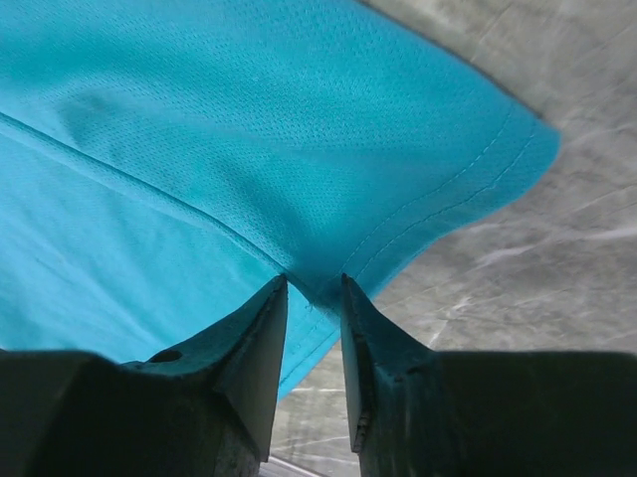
What is the fingertip distance to the teal cloth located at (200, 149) (inches)? Digits only.
2.5
